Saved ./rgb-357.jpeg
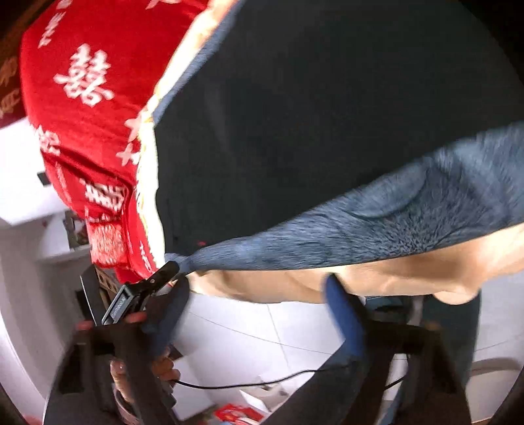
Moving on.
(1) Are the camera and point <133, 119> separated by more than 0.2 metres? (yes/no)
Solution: yes
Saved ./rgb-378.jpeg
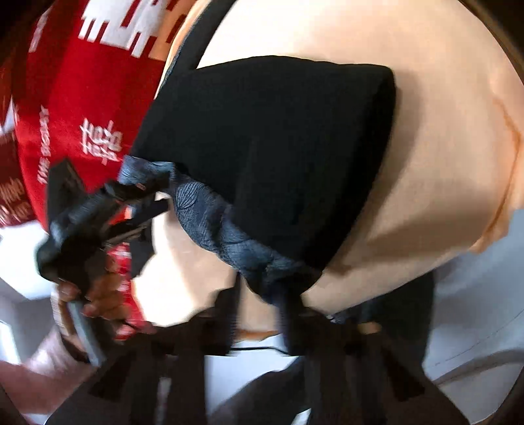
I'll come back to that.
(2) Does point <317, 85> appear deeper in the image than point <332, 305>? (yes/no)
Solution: no
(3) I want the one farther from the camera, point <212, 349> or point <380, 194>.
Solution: point <380, 194>
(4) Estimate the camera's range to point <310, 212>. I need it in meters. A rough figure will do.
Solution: 0.11 metres
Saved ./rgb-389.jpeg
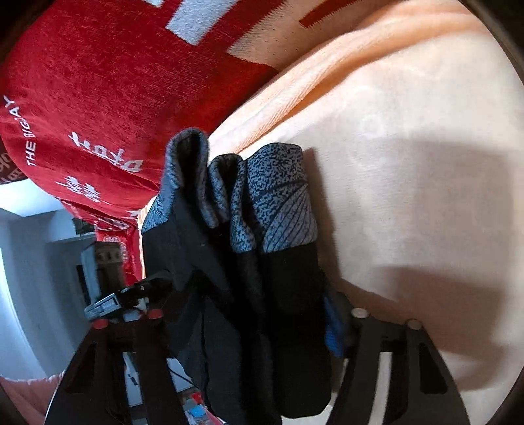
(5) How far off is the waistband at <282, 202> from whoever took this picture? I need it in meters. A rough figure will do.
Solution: 0.10 metres
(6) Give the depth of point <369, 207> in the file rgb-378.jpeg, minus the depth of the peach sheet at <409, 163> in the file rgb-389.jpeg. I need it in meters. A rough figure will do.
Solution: 0.04 metres
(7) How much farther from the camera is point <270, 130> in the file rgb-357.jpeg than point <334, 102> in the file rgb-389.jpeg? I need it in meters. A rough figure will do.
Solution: 0.04 metres
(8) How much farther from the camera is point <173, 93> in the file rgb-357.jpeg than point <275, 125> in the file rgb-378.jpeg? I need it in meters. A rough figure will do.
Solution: 0.17 metres
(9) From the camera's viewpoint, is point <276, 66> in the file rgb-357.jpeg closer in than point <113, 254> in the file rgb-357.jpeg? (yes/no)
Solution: yes
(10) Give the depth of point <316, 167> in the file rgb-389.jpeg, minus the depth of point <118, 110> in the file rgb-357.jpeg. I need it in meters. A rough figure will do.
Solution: -0.30 metres
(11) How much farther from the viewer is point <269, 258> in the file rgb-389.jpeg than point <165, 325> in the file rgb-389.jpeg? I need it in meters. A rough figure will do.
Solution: 0.03 metres
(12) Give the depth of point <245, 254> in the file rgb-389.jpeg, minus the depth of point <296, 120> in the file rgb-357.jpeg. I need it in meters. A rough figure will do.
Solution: -0.02 metres
